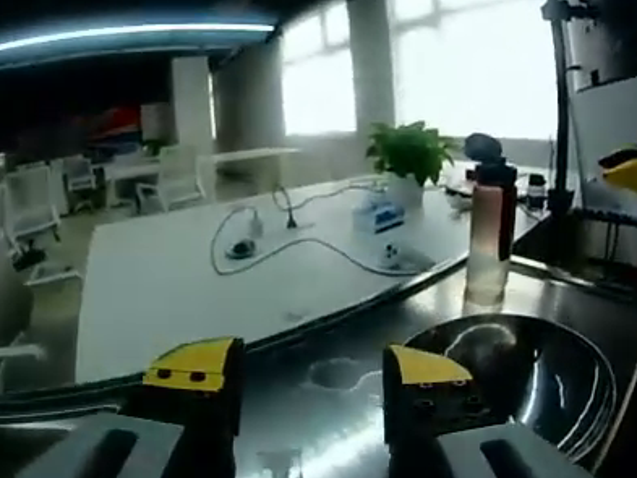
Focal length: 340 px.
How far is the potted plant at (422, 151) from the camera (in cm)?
133.0
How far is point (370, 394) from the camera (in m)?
0.33
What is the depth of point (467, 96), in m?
2.87
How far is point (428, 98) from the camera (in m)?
3.23
